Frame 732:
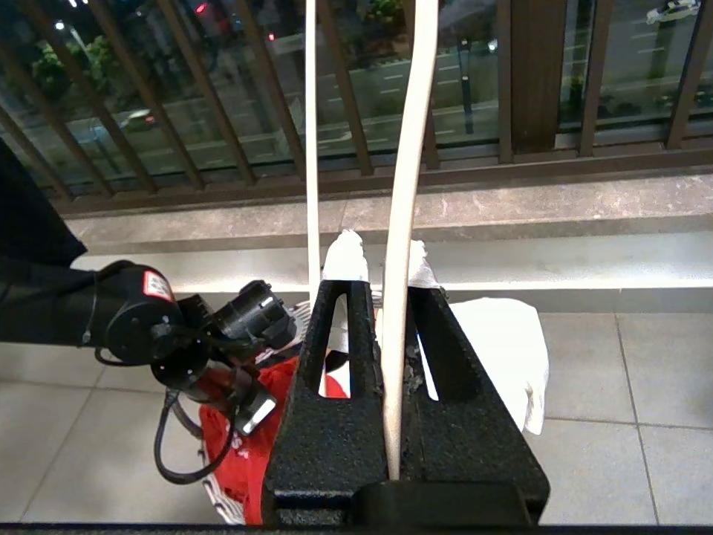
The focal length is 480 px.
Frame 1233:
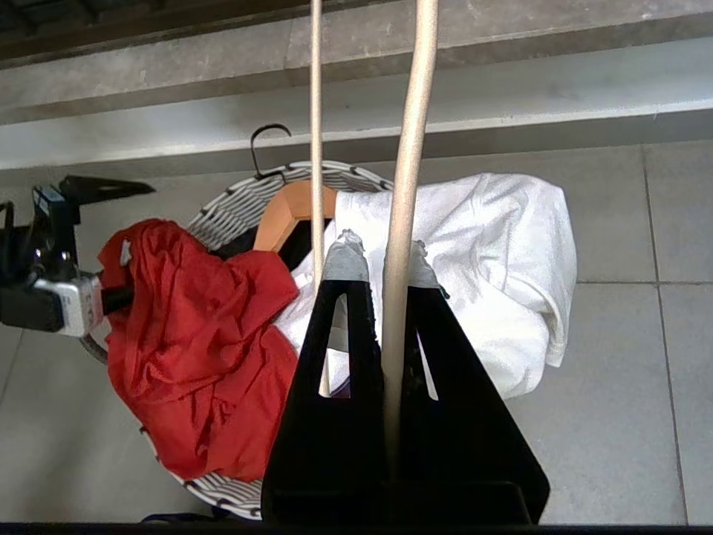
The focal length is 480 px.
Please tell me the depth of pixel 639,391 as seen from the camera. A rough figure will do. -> 693 millimetres.
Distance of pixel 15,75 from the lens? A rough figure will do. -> 852 millimetres.
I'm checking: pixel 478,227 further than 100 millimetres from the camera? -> Yes.
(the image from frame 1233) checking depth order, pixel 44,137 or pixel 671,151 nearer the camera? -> Pixel 671,151.
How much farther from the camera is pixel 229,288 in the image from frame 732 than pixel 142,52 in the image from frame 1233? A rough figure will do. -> 453 millimetres.
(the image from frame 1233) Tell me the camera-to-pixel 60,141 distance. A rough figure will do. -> 1034 millimetres.
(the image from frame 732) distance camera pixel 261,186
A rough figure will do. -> 1011 millimetres.
